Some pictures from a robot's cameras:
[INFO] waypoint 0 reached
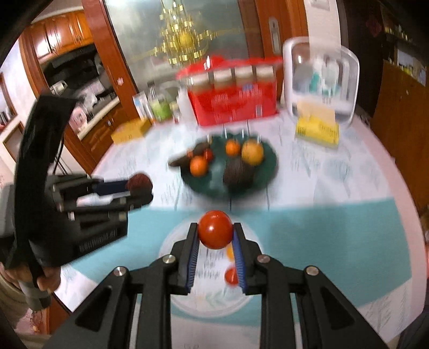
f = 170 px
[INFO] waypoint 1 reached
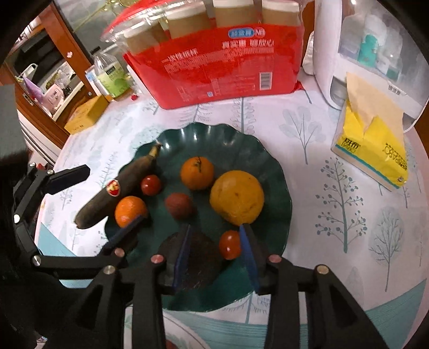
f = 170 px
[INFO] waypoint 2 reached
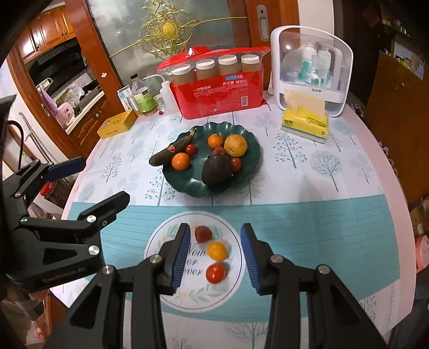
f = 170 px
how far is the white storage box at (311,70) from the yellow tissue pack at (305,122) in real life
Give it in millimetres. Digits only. 215
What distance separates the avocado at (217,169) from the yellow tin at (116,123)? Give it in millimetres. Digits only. 532
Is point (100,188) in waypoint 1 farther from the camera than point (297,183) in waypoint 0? No.
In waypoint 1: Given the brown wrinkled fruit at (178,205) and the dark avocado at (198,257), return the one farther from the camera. brown wrinkled fruit
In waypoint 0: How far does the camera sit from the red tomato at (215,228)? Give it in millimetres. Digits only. 108
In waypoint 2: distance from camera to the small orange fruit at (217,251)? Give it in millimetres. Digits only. 260
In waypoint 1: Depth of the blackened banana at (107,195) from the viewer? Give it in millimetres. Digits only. 178
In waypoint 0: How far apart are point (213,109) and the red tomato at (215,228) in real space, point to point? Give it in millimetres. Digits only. 465
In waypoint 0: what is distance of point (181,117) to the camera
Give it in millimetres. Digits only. 635
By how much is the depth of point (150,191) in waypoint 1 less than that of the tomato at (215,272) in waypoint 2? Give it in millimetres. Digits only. 38
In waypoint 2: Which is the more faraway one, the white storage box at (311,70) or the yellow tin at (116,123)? yellow tin
